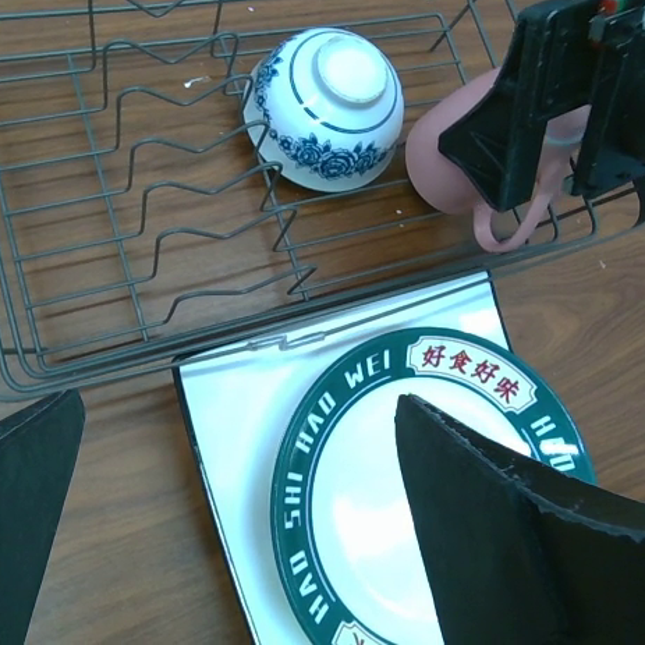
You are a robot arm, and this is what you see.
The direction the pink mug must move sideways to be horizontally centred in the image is left.
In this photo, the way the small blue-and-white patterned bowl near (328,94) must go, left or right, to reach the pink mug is right.
